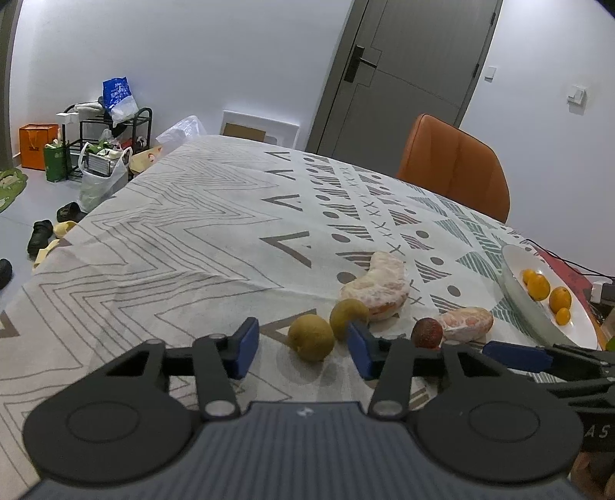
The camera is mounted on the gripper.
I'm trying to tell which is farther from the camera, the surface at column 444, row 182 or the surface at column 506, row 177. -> the surface at column 506, row 177
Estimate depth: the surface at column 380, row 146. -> 160.7 centimeters
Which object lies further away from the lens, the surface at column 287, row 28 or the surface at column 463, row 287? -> the surface at column 287, row 28
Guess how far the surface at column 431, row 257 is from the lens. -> 30.3 centimeters
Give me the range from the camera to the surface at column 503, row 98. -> 108.9 centimeters
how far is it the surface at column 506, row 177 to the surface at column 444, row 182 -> 66.2 centimeters
